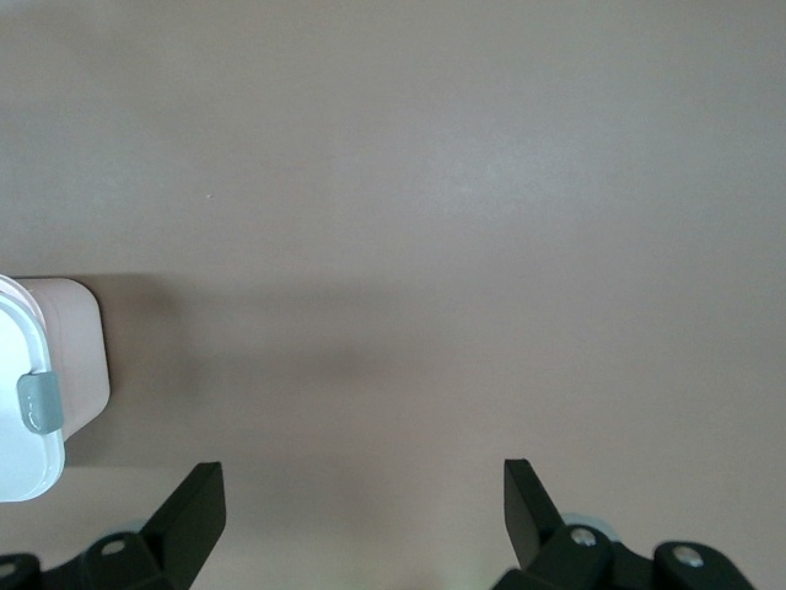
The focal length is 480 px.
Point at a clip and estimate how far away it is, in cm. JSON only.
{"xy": [38, 403], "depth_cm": 48.8}
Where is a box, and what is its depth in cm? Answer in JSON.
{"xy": [74, 350], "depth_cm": 55.8}
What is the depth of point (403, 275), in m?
0.61
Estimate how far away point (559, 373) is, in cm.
62.2
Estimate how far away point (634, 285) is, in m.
0.60
